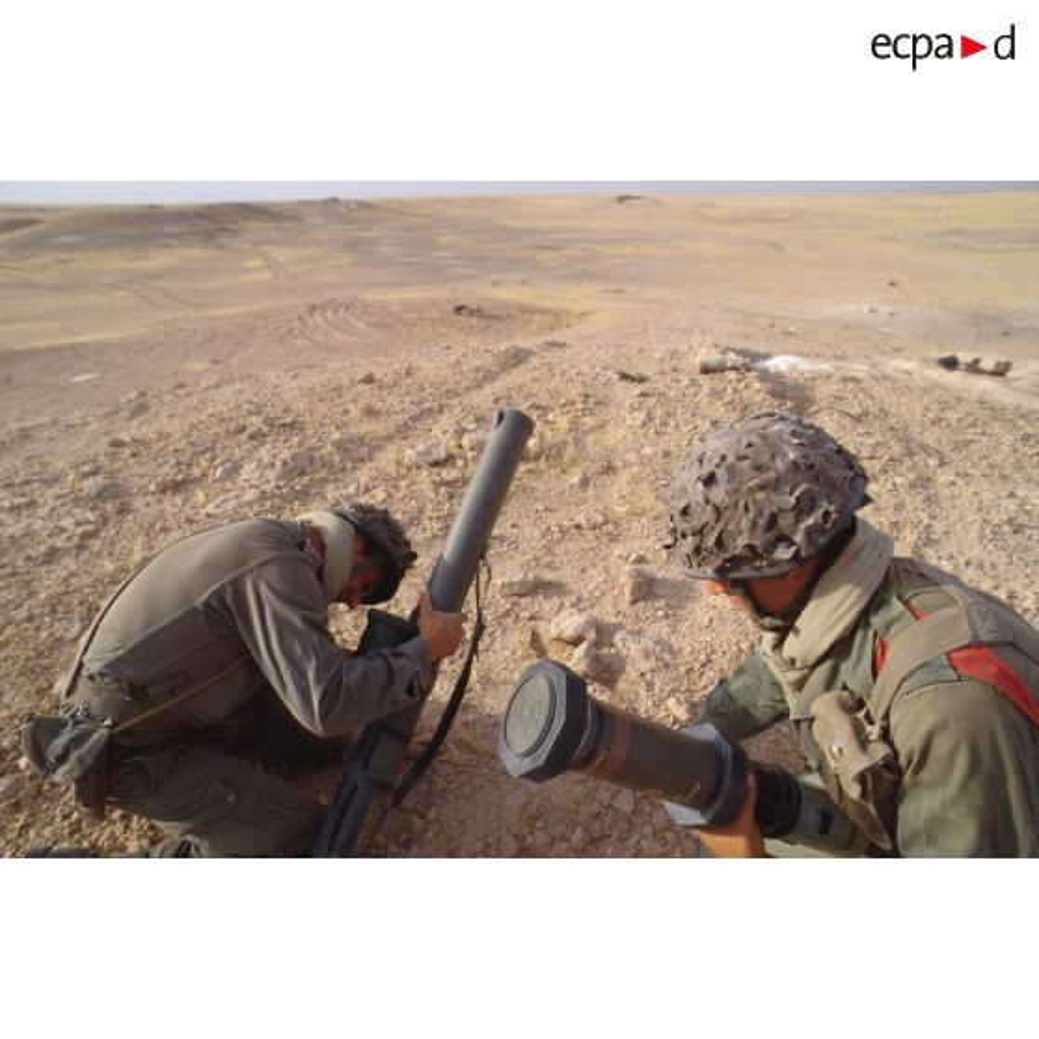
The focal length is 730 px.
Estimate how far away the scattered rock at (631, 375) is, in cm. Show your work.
Edge pixels: (614, 372), (648, 379)
Physical size ≈ 31.6 cm
Size in the image = √((648 − 614)² + (379 − 372)²) = 35 px
Depth = focal length × physical size / size in the image = 730 × 31.6 / 35 = 659.1 cm
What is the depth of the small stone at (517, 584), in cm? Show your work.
Edge pixels: (499, 585), (539, 585)
Physical size ≈ 22.8 cm
Size in the image = 539 − 499 = 40 px
Depth = focal length × physical size / size in the image = 730 × 22.8 / 40 = 416.1 cm
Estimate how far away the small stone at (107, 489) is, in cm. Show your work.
Edge pixels: (83, 489), (126, 489)
Physical size ≈ 30.8 cm
Size in the image = 126 − 83 = 43 px
Depth = focal length × physical size / size in the image = 730 × 30.8 / 43 = 522.9 cm
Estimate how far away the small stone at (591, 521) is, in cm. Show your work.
Edge pixels: (572, 521), (607, 521)
Physical size ≈ 22.6 cm
Size in the image = 607 − 572 = 35 px
Depth = focal length × physical size / size in the image = 730 × 22.6 / 35 = 471.4 cm
